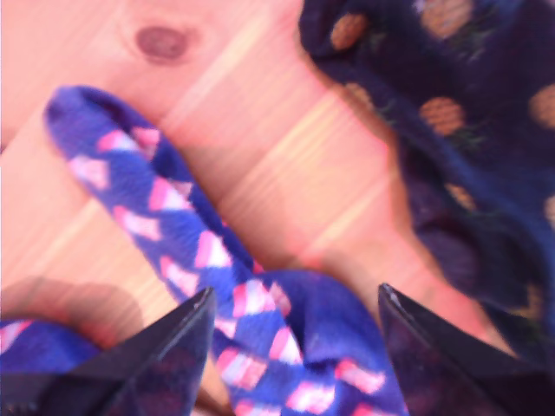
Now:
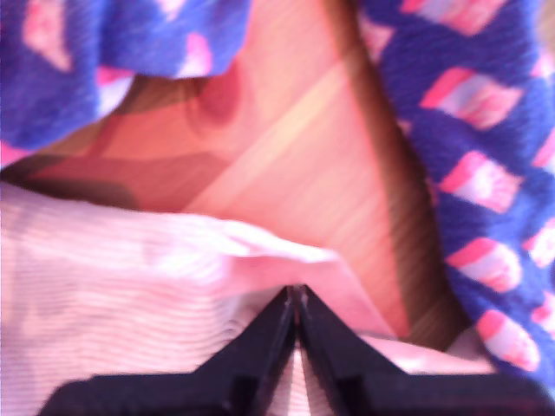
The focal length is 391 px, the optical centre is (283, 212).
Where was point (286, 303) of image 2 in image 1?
on the gripper
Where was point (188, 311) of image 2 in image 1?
out of view
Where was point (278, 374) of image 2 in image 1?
on the gripper
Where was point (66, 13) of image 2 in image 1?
out of view
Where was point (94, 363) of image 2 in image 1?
out of view
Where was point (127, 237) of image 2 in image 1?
out of view
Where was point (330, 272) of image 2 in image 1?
out of view
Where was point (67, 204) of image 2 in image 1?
out of view
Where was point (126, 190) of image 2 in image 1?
out of view
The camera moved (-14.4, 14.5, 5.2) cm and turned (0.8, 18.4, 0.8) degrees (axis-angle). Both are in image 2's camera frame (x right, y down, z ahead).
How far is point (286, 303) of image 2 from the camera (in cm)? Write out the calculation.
Same point in image 1: it moves with the camera, so can't triangulate
Estimated depth ≈ 11.5 cm
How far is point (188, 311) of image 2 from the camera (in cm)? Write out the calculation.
Same point in image 1: out of view, so can't triangulate
Estimated depth ≈ 11.9 cm
